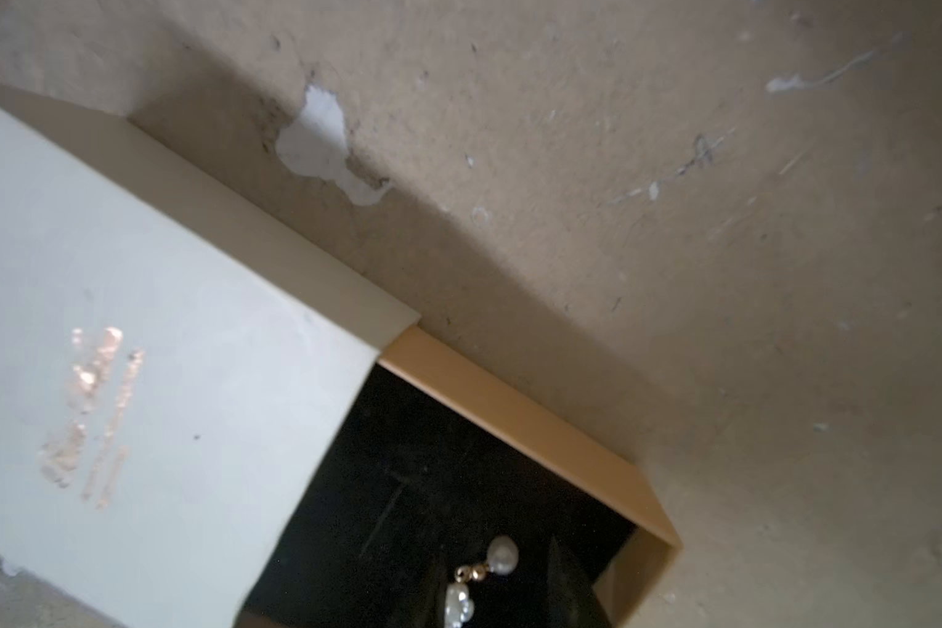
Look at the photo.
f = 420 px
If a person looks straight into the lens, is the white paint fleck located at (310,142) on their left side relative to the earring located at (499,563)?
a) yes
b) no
b
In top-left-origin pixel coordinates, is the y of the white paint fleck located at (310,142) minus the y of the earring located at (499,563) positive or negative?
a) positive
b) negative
b
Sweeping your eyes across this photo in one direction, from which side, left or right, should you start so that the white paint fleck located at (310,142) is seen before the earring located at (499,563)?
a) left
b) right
a
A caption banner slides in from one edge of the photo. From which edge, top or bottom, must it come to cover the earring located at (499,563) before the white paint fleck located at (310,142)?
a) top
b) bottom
b
